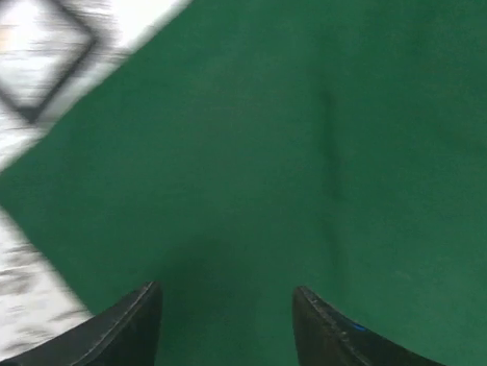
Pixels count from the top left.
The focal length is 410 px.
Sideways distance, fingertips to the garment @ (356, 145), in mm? right 72 millimetres
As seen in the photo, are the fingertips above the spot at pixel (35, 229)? no
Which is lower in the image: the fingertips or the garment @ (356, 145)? the fingertips
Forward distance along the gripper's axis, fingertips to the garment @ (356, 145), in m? 0.107 metres
